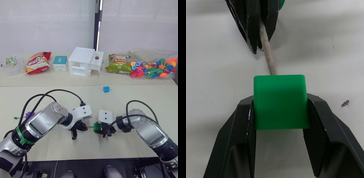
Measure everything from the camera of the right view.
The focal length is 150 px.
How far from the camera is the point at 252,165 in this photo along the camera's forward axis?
68 millimetres

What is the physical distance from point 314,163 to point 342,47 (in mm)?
91

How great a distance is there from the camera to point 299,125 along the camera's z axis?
75mm

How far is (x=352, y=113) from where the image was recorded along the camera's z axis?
4.08 inches

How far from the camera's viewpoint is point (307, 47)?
0.116 metres

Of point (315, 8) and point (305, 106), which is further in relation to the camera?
point (315, 8)

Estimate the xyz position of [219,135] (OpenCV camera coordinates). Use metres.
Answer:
(-0.024, 0.021, 0.062)

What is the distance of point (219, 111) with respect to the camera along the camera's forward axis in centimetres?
9.6

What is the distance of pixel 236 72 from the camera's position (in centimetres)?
10.5

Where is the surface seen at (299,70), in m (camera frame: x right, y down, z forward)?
(0.018, -0.014, 0.108)

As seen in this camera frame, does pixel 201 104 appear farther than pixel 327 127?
Yes

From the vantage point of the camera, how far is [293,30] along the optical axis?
0.118 metres

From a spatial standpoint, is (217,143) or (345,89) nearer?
(217,143)

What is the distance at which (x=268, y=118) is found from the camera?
7.6cm

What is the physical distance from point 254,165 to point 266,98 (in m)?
0.035

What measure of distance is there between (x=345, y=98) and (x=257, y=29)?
7.7cm

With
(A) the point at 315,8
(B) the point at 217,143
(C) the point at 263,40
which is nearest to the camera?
(B) the point at 217,143

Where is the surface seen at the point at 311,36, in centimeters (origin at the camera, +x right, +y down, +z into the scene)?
(3.0, -4.3, 11.9)

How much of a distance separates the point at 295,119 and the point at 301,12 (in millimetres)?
94

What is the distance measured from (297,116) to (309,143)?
0.056ft

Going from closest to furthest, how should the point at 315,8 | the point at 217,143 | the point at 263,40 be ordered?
the point at 217,143 < the point at 263,40 < the point at 315,8

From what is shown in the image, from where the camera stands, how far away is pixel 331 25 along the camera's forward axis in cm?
12.5

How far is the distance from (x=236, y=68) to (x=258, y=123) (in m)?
0.049
